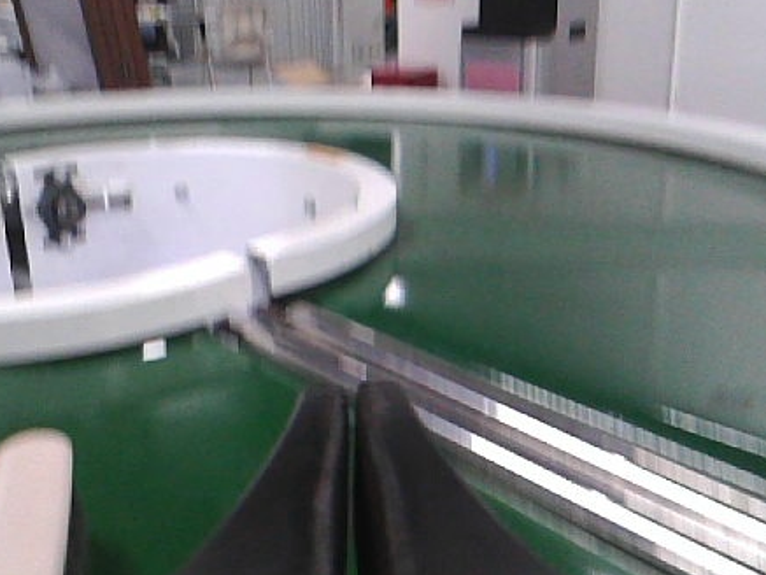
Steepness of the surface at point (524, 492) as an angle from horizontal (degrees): 0°
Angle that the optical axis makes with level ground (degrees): 21°
